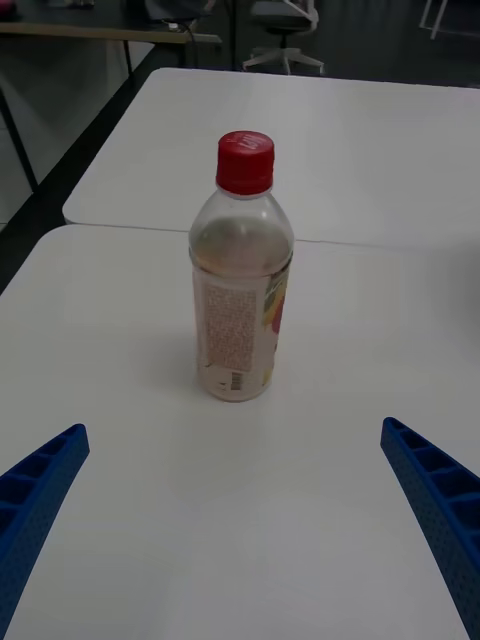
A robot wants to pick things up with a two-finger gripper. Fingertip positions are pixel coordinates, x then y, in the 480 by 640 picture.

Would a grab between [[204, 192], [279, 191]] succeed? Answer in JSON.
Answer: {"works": true}

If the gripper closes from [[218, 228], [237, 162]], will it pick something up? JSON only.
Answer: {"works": true}

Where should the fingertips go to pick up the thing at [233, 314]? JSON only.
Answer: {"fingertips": [[176, 197], [308, 200]]}

